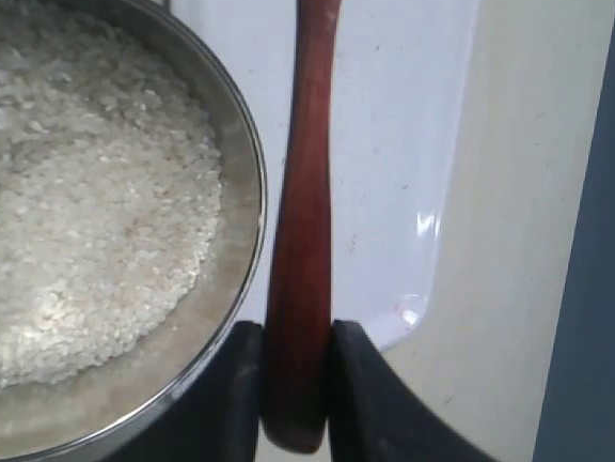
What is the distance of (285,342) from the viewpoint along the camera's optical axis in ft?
0.350

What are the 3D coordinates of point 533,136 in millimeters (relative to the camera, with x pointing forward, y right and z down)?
(416, 177, -74)

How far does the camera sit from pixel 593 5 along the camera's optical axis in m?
0.417

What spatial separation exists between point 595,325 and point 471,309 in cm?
18.0

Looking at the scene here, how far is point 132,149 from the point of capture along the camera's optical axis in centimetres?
17.8

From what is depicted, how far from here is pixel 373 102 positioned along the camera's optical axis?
0.961 ft

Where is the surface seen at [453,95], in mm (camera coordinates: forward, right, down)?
(336, 93, -86)

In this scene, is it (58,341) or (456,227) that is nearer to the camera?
(58,341)

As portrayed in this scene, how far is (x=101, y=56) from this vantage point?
0.159 meters

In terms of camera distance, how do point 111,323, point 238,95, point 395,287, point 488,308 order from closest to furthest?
1. point 238,95
2. point 111,323
3. point 395,287
4. point 488,308

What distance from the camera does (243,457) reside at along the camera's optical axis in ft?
0.262

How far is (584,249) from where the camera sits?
1.698ft

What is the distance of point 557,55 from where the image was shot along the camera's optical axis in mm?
405

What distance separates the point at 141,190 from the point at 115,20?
0.057 metres

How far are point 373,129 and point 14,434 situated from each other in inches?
8.72

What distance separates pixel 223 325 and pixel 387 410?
4.55 inches

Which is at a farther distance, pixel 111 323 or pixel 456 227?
pixel 456 227

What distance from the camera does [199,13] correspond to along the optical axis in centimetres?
21.6

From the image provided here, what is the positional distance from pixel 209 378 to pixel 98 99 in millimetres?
113

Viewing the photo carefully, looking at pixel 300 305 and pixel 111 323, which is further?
pixel 111 323

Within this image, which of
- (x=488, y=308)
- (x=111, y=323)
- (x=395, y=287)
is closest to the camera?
(x=111, y=323)

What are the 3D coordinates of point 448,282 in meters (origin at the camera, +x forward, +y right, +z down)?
(0.398, 0.106, 0.039)

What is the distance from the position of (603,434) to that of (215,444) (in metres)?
0.600
